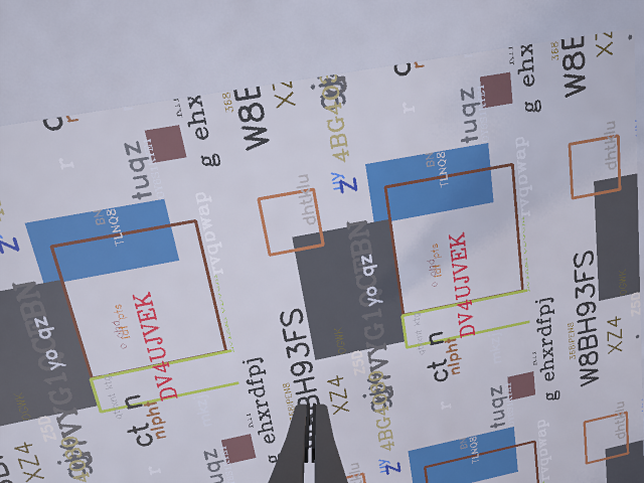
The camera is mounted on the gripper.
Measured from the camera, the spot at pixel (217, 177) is 123 mm away.
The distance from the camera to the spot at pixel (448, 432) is 147 mm.
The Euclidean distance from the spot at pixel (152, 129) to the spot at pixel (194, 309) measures 65 mm.
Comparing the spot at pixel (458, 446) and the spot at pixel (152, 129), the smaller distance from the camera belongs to the spot at pixel (152, 129).
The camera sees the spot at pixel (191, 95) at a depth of 119 mm.
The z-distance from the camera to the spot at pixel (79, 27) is 113 mm.
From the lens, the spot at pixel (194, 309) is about 129 mm away.
